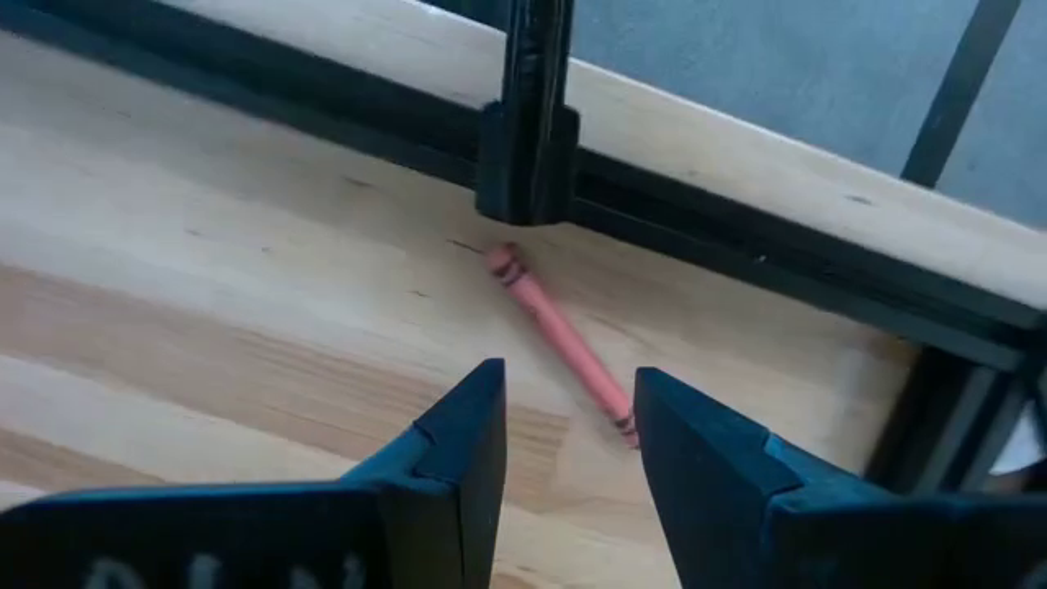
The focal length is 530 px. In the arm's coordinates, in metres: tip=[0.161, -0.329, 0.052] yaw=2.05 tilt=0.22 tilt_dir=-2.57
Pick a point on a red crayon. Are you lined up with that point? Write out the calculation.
Red crayon: at (507, 267)
Spot straight below the gripper: (570, 326)
Error right in the image ≈ -0.019 m
Error up in the image ≈ 0.019 m
Image right, in the arm's axes = (cos(yaw), sin(yaw)) = (cos(2.05), sin(2.05)) = (-0.461, 0.887)
Image up, in the arm's axes = (-sin(yaw), cos(yaw)) = (-0.887, -0.461)
Move = error right × image right + error up × image up = -0.019 × (-0.461, 0.887) + 0.019 × (-0.887, -0.461) = (-0.008, -0.026) m
Goal = tip + move = (0.161, -0.329) + (-0.008, -0.026) = (0.153, -0.355) m
Distance to move = √((-0.008)² + (-0.026)²) = 0.027 m
Lined up (within 0.02 m)? 0.027 ≥ 0.02, so no
